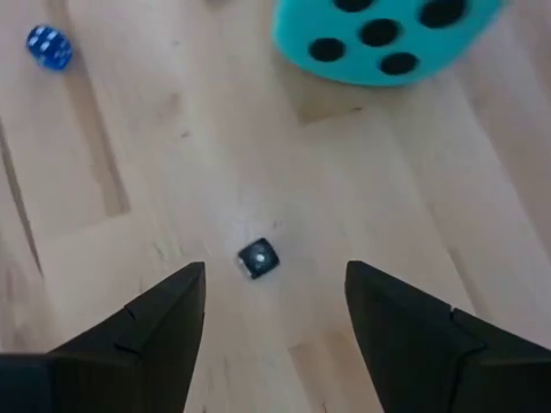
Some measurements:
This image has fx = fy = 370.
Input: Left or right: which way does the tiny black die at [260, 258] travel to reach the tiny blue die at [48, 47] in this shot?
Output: left
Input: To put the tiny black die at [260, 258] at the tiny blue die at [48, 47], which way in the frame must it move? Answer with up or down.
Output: up
